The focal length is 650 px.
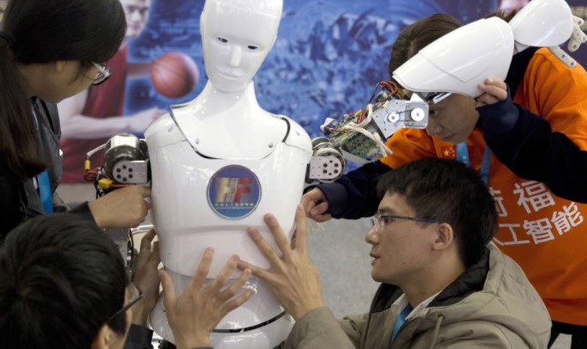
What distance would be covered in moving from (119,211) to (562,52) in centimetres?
96

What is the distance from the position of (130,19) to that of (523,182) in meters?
2.88

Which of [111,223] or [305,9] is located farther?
[305,9]

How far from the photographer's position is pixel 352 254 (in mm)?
3605

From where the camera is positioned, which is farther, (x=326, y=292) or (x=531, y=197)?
(x=326, y=292)

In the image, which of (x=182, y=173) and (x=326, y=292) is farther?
(x=326, y=292)

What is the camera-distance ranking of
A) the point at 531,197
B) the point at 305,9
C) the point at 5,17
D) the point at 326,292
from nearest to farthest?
the point at 5,17 → the point at 531,197 → the point at 326,292 → the point at 305,9

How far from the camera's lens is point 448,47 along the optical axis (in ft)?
4.25

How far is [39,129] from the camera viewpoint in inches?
56.7

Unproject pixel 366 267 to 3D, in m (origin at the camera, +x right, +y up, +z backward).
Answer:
(0.39, -0.49, -3.45)

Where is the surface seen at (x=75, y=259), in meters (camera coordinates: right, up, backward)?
(-0.29, -0.11, -0.88)

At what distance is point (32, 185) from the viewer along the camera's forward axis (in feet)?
4.26

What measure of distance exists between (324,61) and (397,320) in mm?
2692

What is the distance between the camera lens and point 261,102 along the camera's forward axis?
3.97m

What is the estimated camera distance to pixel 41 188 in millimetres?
1362

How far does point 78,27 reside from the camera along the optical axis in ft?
3.95

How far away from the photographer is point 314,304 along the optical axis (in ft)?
4.14

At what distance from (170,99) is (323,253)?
1.32 meters

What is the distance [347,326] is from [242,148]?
0.57m

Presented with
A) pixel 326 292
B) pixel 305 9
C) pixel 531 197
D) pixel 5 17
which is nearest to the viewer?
pixel 5 17

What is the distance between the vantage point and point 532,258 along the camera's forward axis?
5.24ft

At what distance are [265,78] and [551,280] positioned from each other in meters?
2.59

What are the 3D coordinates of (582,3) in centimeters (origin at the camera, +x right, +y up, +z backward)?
(177, 105, -399)
